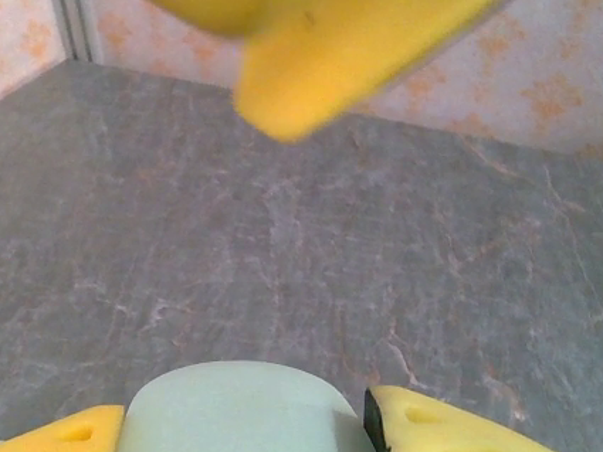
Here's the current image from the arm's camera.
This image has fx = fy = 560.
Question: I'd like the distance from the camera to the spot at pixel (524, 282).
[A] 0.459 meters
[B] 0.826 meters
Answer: A

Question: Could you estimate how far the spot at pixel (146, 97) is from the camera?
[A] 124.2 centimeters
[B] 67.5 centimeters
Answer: B

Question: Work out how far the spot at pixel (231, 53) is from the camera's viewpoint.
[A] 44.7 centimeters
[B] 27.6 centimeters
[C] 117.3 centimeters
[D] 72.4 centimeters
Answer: D

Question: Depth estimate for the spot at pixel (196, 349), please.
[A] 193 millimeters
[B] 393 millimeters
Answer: B

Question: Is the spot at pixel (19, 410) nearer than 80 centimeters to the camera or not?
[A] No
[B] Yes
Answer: B

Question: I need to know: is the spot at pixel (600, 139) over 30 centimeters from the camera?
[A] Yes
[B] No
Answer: A

